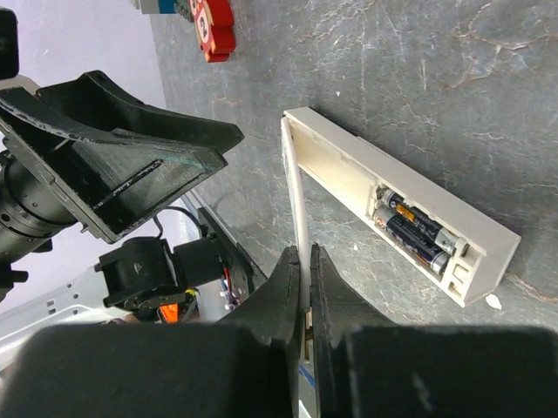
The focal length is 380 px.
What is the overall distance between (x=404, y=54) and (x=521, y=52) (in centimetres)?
5.4

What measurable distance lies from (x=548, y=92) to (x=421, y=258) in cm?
7.6

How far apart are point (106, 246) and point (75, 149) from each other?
2.008ft

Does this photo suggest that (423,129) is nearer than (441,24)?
No

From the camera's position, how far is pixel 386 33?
6.73 inches

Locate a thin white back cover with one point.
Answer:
(296, 192)

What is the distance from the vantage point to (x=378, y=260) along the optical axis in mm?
222

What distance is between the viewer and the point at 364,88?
195mm

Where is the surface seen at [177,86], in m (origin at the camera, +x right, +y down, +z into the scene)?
(-0.146, -0.178, 0.560)

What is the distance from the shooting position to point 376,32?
0.18 m

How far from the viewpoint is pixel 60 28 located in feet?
1.99

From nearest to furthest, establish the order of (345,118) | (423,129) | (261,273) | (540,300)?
(540,300) < (423,129) < (345,118) < (261,273)

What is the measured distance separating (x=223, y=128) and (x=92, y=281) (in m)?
0.30

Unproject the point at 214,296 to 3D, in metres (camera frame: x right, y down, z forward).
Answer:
(-0.120, 0.165, 0.722)

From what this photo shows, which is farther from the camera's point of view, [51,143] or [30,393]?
[51,143]

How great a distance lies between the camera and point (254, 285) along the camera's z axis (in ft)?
1.52

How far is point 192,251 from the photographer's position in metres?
0.51

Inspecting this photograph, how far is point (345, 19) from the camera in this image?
19.4 cm
